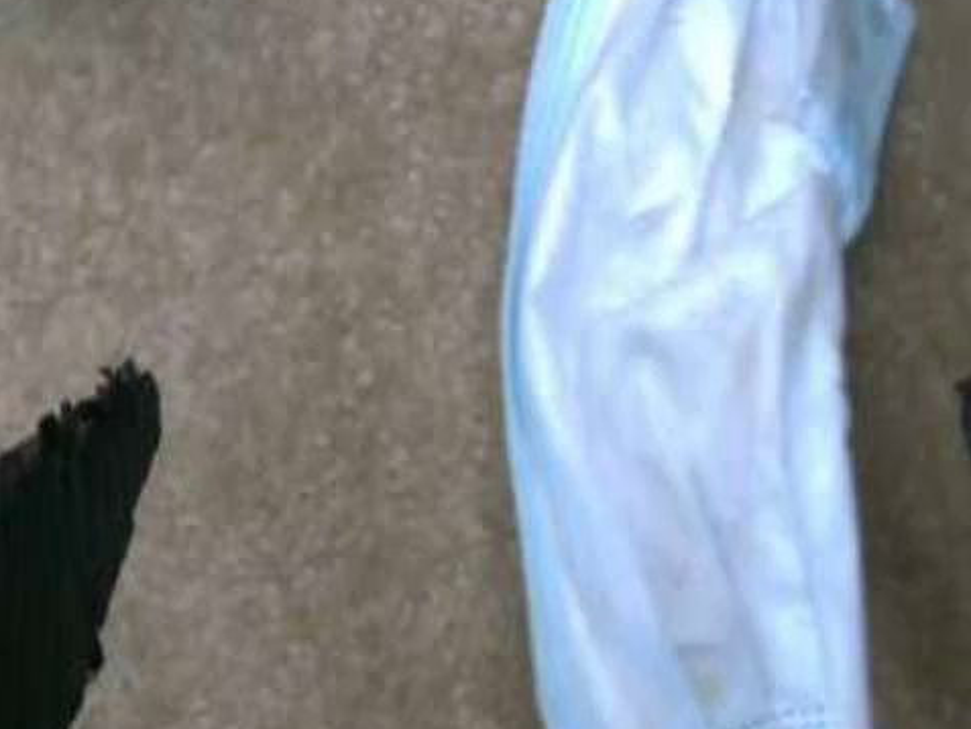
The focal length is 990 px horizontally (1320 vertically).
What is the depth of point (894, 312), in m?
0.201
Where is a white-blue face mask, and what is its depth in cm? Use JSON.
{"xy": [697, 353], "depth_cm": 17.7}
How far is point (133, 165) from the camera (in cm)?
22.5
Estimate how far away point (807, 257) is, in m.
0.181
